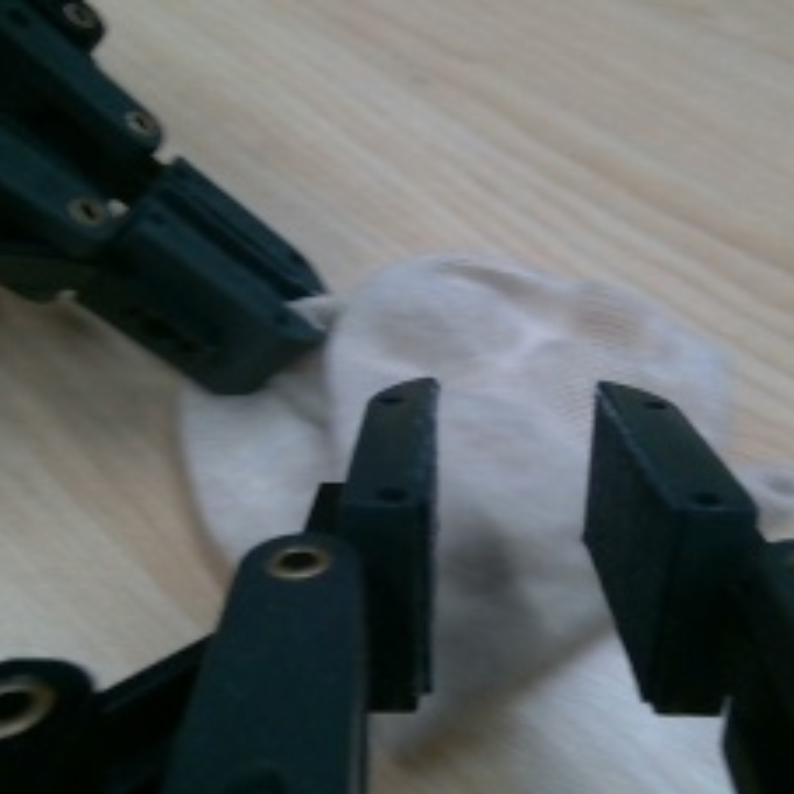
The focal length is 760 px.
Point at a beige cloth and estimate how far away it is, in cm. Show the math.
Location: (512, 334)
Opposite edges: (351, 295), (606, 628)
Size in pixels = √((606 − 351)² + (628 − 295)²) = 419 px
Real size ≈ 7.7 cm
Distance from the camera = focal length × real size ÷ size in pixels = 760 × 7.7 ÷ 419 = 14.0 cm
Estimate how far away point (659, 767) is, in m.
0.124
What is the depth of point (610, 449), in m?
0.090
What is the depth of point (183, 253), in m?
0.128
